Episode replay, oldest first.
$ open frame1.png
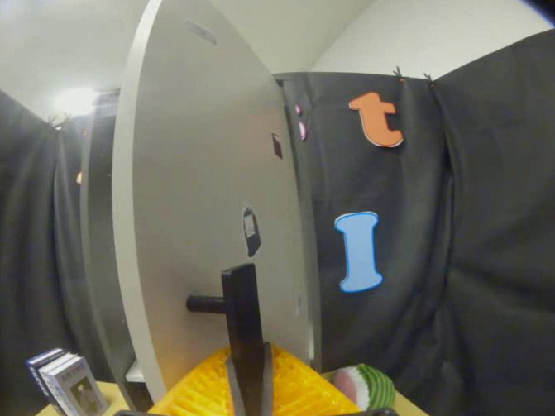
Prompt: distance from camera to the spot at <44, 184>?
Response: Measured from the camera, the spot at <44, 184> is 81.7 centimetres away.

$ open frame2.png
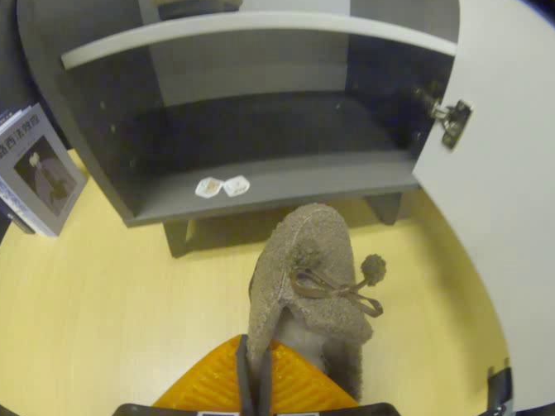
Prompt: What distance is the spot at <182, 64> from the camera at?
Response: From the lens, the spot at <182, 64> is about 40.0 centimetres away.

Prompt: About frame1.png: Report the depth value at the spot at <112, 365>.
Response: The spot at <112, 365> lies at roughly 32.3 centimetres from the camera.

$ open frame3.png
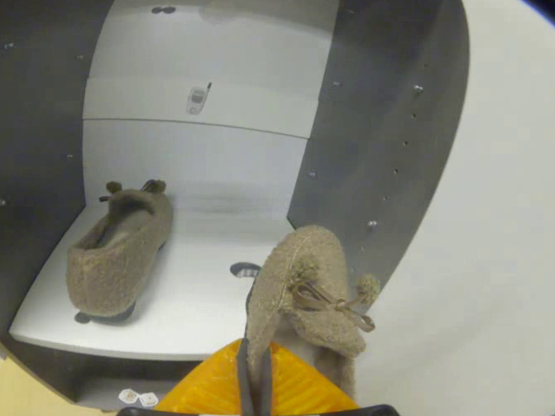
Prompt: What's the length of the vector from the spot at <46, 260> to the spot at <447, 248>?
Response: distance from the spot at <46, 260> to the spot at <447, 248> is roughly 38.9 centimetres

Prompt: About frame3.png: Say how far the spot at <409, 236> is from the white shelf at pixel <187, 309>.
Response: The spot at <409, 236> and the white shelf at pixel <187, 309> are 20.8 centimetres apart.

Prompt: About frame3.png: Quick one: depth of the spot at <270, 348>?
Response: The camera sees the spot at <270, 348> at a depth of 11.8 centimetres.

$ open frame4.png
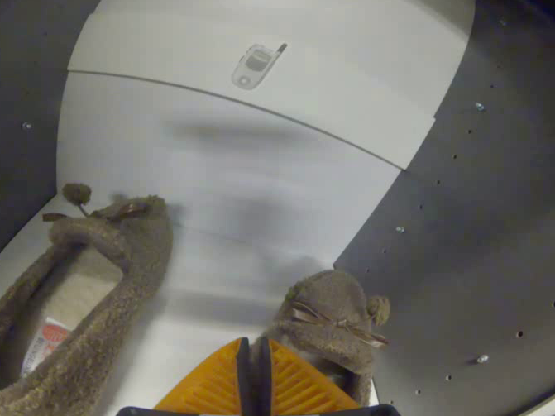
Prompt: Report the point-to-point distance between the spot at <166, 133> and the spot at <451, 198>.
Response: The direct distance between the spot at <166, 133> and the spot at <451, 198> works out to 25.0 centimetres.

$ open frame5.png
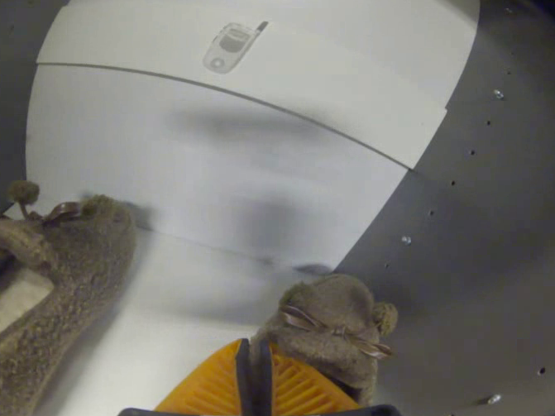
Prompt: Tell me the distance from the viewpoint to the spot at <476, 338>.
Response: Measured from the camera, the spot at <476, 338> is 10.1 centimetres away.

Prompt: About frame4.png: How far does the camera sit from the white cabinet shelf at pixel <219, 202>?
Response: The white cabinet shelf at pixel <219, 202> lies at roughly 26.3 centimetres from the camera.

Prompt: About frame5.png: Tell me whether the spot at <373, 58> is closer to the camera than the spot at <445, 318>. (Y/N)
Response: N.

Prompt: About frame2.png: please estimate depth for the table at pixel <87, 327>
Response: Measured from the camera, the table at pixel <87, 327> is 27.1 centimetres away.

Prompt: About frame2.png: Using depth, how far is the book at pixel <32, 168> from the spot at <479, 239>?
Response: The real-world distance between the book at pixel <32, 168> and the spot at <479, 239> is approximately 63.8 centimetres.

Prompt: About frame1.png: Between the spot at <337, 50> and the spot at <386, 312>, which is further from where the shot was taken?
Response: For the spot at <386, 312> versus the spot at <337, 50>, the deeper object is the spot at <337, 50>.

